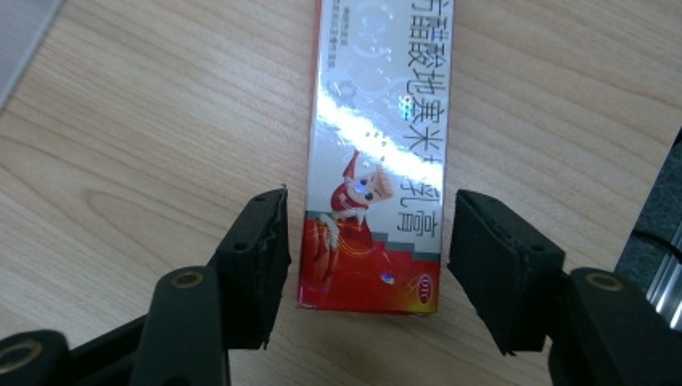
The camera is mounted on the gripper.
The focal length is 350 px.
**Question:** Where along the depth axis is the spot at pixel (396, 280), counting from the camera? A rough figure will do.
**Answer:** 0.09 meters

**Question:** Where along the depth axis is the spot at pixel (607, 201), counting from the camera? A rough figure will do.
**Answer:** 0.13 meters

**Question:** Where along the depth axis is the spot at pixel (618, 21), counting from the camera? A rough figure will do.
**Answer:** 0.13 meters

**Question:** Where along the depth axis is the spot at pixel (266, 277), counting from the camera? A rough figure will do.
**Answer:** 0.08 meters

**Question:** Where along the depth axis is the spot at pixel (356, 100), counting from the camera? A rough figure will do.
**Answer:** 0.09 meters

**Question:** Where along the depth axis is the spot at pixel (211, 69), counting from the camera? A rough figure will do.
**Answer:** 0.13 meters

